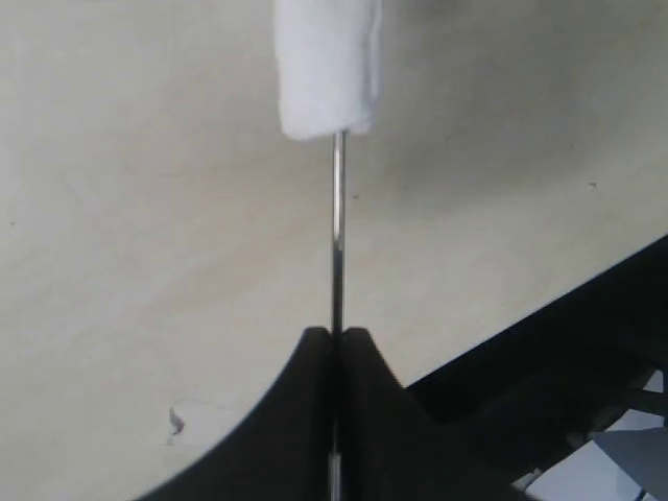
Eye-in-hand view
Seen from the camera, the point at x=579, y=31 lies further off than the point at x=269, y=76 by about 0.029 m.
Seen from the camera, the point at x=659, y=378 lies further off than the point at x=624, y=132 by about 0.114 m.
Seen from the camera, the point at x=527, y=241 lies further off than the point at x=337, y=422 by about 0.105 m.
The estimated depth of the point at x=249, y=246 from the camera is 0.169 m.
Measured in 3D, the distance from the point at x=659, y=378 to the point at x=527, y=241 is 0.182 m.
